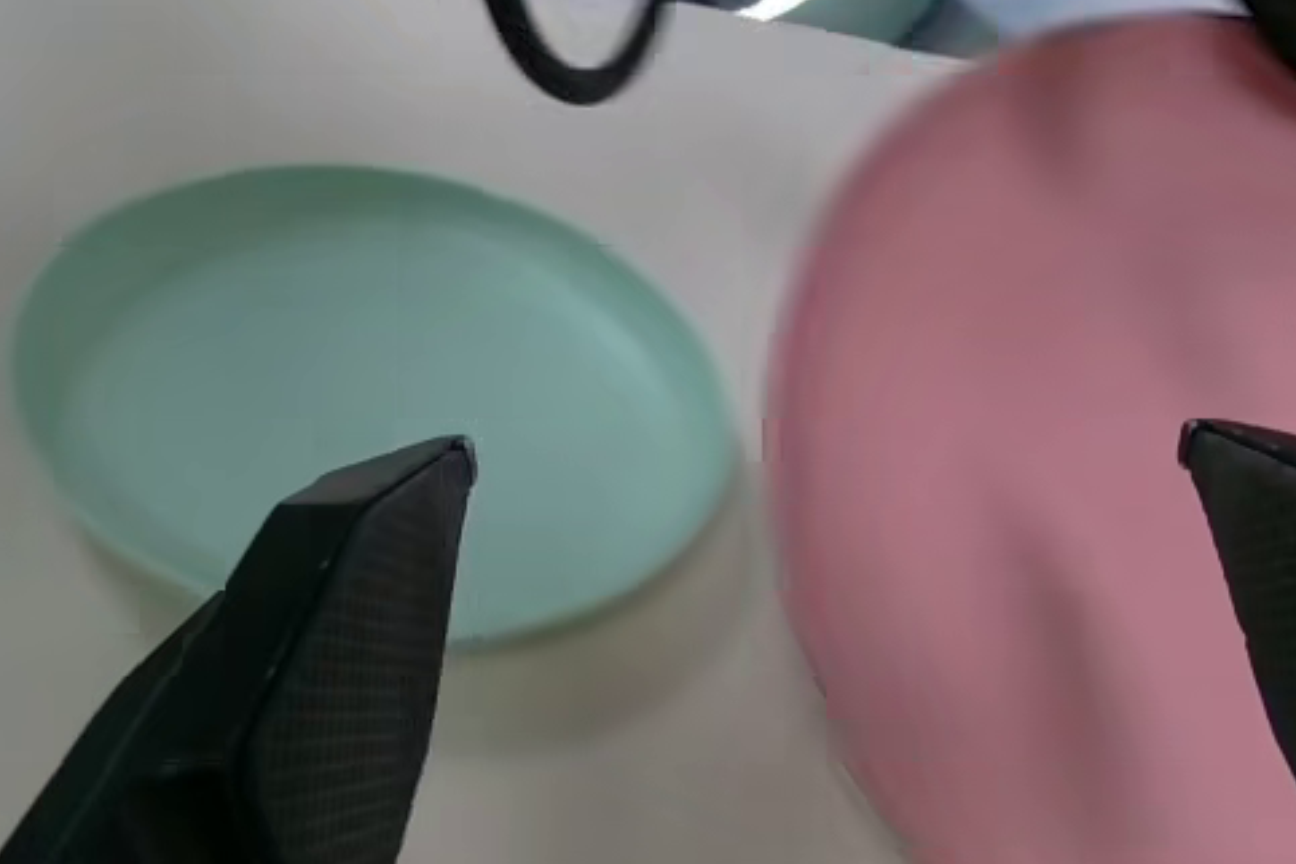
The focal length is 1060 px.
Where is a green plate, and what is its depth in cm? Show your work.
Location: (248, 334)
Opposite edges: (16, 330), (731, 464)
Size in the image = √((731 - 16)² + (464 - 330)²) = 727 px
Real size ≈ 19.3 cm
Distance from the camera = focal length × real size / size in the image = 1060 × 19.3 / 727 = 28.1 cm
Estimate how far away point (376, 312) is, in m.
0.330
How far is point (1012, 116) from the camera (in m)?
0.193
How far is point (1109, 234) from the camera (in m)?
0.198
